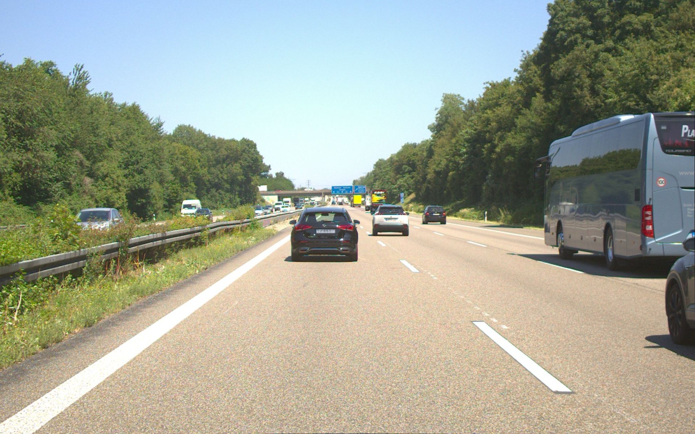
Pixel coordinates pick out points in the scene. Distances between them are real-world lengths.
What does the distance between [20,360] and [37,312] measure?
306 centimetres

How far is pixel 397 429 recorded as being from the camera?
8.38 meters

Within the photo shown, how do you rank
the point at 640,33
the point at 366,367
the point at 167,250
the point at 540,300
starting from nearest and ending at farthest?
the point at 366,367, the point at 540,300, the point at 167,250, the point at 640,33

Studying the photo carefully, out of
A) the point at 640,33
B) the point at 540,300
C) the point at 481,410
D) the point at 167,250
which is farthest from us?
the point at 640,33

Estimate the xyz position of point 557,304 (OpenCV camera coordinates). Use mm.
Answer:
(3231, 1391, 18829)

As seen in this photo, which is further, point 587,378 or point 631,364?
point 631,364

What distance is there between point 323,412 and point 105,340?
536 centimetres

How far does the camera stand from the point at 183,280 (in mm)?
23912

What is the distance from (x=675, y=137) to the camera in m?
24.2

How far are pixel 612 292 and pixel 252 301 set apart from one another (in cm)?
658

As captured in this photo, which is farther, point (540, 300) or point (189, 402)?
point (540, 300)

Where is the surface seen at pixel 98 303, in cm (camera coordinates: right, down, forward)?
(-331, 122, 1666)

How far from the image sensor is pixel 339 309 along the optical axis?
58.4 ft

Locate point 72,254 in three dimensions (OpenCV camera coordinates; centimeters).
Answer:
(-413, 63, 1880)

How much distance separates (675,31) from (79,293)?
58.4m

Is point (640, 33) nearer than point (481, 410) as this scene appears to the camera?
No

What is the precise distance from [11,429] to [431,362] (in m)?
4.77

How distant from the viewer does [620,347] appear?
43.6 feet

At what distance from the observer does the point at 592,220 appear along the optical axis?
3211 centimetres

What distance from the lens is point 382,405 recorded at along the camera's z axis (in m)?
9.41

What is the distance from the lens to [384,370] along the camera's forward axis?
11.4 metres

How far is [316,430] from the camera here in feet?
27.5

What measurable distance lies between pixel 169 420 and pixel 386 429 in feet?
5.07
